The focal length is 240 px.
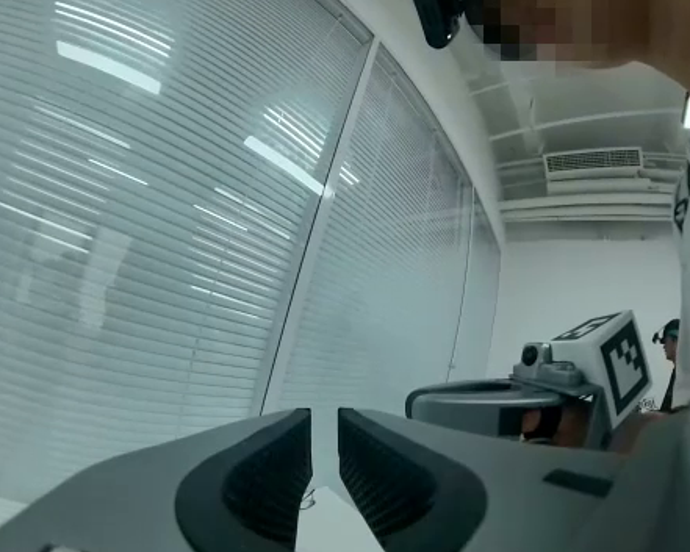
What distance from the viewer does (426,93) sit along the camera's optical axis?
1.053m

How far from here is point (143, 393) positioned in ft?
0.972

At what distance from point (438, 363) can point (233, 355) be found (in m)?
0.975

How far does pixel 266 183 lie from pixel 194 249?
215 millimetres

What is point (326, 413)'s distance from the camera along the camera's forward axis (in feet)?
1.926

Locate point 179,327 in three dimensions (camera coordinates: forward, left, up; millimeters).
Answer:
(357, 297, -90)

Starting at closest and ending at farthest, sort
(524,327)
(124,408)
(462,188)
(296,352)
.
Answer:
1. (124,408)
2. (296,352)
3. (462,188)
4. (524,327)

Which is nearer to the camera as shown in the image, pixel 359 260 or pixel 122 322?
pixel 122 322

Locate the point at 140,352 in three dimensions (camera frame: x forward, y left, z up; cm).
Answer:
(30.2, 34.7, -12.7)

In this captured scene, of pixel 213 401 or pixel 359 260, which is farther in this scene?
pixel 359 260

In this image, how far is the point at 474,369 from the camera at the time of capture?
157.8cm

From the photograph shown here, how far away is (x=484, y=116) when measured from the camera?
6.306ft

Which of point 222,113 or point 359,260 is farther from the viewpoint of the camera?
point 359,260

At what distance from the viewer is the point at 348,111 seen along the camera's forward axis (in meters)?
0.626

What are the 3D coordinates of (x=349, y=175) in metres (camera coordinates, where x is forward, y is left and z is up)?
(0.666, -0.017, 0.291)

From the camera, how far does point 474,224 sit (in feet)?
4.831

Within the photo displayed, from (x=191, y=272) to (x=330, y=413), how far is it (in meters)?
0.517

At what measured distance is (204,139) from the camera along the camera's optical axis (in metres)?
0.386

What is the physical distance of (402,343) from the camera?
0.844 meters

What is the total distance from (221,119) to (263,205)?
207mm

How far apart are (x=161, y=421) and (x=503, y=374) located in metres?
2.354

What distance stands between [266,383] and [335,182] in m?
0.505

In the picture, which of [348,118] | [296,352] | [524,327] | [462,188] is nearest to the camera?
[296,352]
